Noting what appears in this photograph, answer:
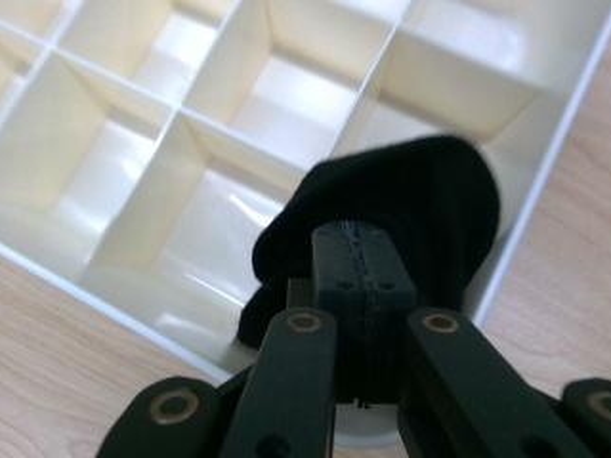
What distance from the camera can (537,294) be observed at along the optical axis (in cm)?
17.7

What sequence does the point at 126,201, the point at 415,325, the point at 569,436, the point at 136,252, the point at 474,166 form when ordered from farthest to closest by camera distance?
the point at 136,252 → the point at 126,201 → the point at 474,166 → the point at 415,325 → the point at 569,436

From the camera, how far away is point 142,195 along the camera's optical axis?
0.503 feet

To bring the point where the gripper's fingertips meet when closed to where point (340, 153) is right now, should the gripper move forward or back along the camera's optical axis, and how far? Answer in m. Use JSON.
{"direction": "forward", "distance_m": 0.063}

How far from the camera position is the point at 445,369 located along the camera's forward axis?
59 mm

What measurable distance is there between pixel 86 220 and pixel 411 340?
6.90 inches

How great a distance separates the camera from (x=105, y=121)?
202mm

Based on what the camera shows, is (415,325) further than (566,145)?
No

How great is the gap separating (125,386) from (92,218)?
0.078 metres

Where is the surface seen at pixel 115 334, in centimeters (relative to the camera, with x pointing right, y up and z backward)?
(-8.5, -4.8, -18.7)

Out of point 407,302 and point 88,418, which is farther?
point 88,418

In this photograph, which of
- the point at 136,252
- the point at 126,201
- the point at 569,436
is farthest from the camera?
the point at 136,252

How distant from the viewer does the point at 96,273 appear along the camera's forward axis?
0.451 ft

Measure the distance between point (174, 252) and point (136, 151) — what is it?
5.3cm

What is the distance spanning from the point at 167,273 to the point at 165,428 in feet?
0.469

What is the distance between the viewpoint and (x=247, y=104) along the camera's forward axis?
199 millimetres

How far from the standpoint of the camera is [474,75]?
15.1 centimetres

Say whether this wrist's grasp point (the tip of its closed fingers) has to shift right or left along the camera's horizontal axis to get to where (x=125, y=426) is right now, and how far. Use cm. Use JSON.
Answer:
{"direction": "left", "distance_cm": 3.3}

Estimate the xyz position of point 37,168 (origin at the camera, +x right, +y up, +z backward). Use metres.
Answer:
(-0.114, 0.026, -0.176)

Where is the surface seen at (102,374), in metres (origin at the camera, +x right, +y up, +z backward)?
(-0.090, -0.065, -0.185)

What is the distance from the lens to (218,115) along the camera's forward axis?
18.2 centimetres

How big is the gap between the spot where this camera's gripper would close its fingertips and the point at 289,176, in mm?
59

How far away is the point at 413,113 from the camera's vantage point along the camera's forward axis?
19.1cm

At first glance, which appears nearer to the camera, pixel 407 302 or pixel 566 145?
pixel 407 302

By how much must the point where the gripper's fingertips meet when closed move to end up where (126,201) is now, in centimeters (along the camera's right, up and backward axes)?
(-7.2, 1.6, -3.3)

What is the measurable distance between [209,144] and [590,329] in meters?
0.180

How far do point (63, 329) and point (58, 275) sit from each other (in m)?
0.094
